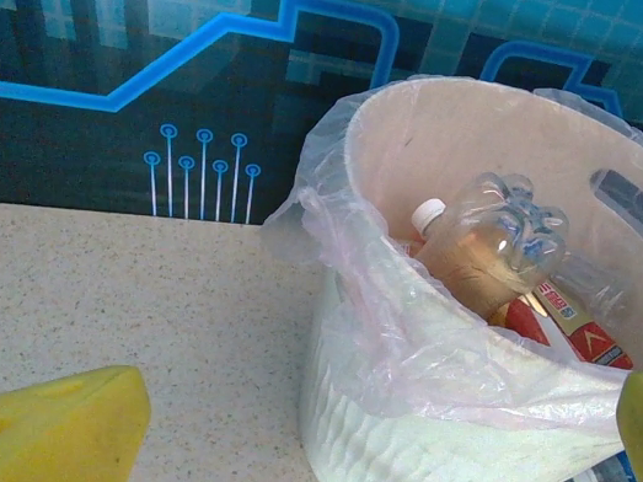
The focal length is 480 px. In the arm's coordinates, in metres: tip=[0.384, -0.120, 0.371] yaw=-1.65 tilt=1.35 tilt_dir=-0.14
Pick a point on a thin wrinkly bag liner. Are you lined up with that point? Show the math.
Thin wrinkly bag liner: pixel (387, 317)
Going straight down, the gripper lands: below the picture
Gap right in the picture ≈ 0.022 m
Gap up in the picture ≈ 0.076 m
Picture right, in the arm's axes = (cos(yaw), sin(yaw)) = (cos(-1.65), sin(-1.65)) = (-0.079, -0.997)
Picture up, in the arm's axes = (-sin(yaw), cos(yaw)) = (0.997, -0.079)
Move = gap right × picture right + gap up × picture up = 0.022 × (-0.079, -0.997) + 0.076 × (0.997, -0.079) = (0.074, -0.028) m
Target = tip + move = (0.384, -0.120) + (0.074, -0.028) = (0.458, -0.148) m
Length of the move = √(0.074² + (-0.028)²) = 0.079 m
Lined up (within 0.02 m)? 0.079 ≥ 0.02, so no
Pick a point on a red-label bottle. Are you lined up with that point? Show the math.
Red-label bottle: pixel (572, 330)
Going straight down, the gripper lands: below the picture
Gap right in the picture ≈ 0.160 m
Gap up in the picture ≈ 0.138 m
Picture right, in the arm's axes = (cos(yaw), sin(yaw)) = (cos(-1.65), sin(-1.65)) = (-0.079, -0.997)
Picture up, in the arm's axes = (-sin(yaw), cos(yaw)) = (0.997, -0.079)
Move = gap right × picture right + gap up × picture up = 0.160 × (-0.079, -0.997) + 0.138 × (0.997, -0.079) = (0.125, -0.170) m
Target = tip + move = (0.384, -0.120) + (0.125, -0.170) = (0.509, -0.290) m
Length of the move = √(0.125² + (-0.170)²) = 0.211 m
Lined up (within 0.02 m)? 0.211 ≥ 0.02, so no
